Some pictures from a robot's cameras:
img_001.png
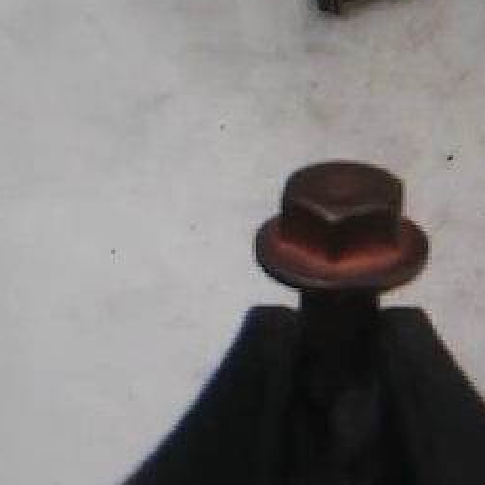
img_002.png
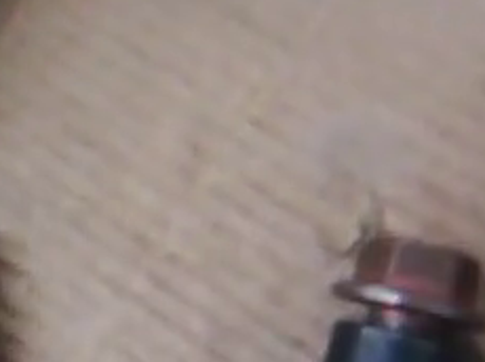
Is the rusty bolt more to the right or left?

Right

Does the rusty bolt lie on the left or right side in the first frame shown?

Right

